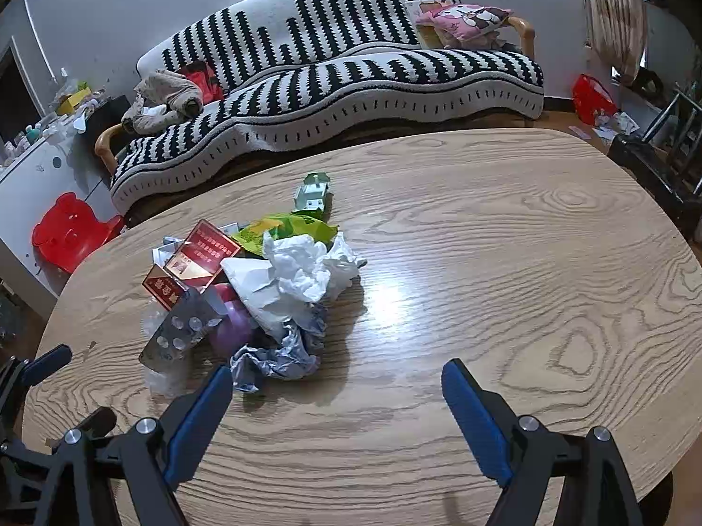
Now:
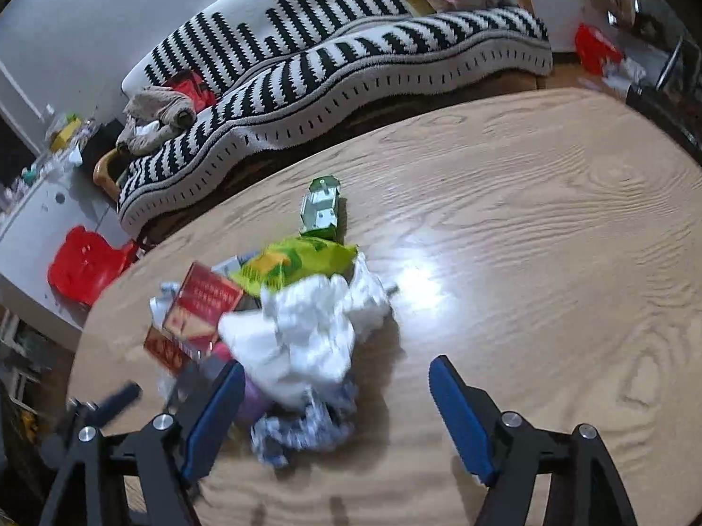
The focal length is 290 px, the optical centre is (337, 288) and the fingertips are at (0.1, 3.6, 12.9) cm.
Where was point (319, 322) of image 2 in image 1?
[304, 266]
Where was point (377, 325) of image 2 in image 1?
[347, 285]
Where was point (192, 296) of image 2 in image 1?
[195, 246]
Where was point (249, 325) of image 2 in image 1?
[247, 264]
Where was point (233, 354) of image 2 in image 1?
[229, 288]
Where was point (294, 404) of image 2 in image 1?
[275, 330]
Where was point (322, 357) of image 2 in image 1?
[305, 286]
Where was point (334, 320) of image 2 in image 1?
[315, 265]
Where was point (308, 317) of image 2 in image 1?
[297, 259]
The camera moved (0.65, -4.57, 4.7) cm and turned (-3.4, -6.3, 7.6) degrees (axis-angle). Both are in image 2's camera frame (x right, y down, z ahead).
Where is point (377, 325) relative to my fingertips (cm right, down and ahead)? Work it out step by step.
In image 1: (347, 285)
Lens distortion: small
Without the rotation = (347, 285) rotated by (3.4, 6.3, -7.6) degrees = (378, 264)
Parallax in y = 264 - 325 = -61 px
Pixels from centre = 264 - 288 = -24 px
Depth = (focal length · move down - pixels from centre · move ahead) / parallax = (290 · (-4.57) - (-24) · 4.7) / (-61) = (-1325.3 - (-112.8)) / (-61) = -1212.5 / (-61) = 19.9 cm
Right of the camera = (x - centre x) · depth / focal length = (377 - 337) · 19.9 / 290 = 2.7 cm
Down from the camera = (y - centre y) · depth / focal length = (325 - 288) · 19.9 / 290 = 2.5 cm
Offset = (right, down, depth) - fingertips = (2.7, 2.5, 19.9) - (0.1, 3.6, 12.9) = (2.6, -1.1, 7.0) cm
Between the fingers? no
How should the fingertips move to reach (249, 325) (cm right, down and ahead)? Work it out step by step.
In image 1: (247, 264)
Lens distortion: small
Without the rotation = (247, 264) rotated by (3.4, 6.3, -7.6) degrees = (277, 257)
Parallax in y = 257 - 325 = -68 px
Pixels from centre = 257 - 288 = -31 px
Depth = (focal length · move down - pixels from centre · move ahead) / parallax = (290 · (-4.57) - (-31) · 4.7) / (-68) = (-1325.3 - (-145.7)) / (-68) = -1179.6 / (-68) = 17.3 cm
Right of the camera ≈ -5.5 cm
Down from the camera ≈ 2.3 cm
Offset = (right, down, depth) - fingertips = (-5.5, 2.3, 17.3) - (0.1, 3.6, 12.9) = (-5.6, -1.3, 4.4) cm
Between the fingers? no
